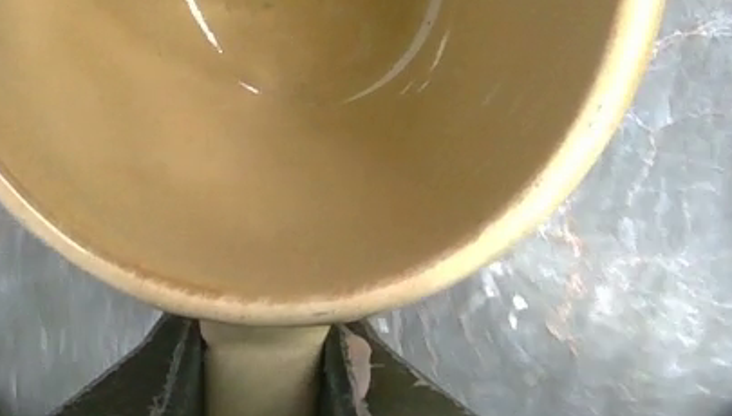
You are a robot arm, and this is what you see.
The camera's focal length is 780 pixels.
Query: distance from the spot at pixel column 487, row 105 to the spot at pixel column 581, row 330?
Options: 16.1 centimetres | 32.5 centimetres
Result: 16.1 centimetres
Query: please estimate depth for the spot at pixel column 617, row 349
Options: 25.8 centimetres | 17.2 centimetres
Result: 25.8 centimetres
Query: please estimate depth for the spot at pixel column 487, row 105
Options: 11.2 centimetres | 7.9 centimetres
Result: 11.2 centimetres
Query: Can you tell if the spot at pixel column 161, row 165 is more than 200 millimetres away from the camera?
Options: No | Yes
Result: No
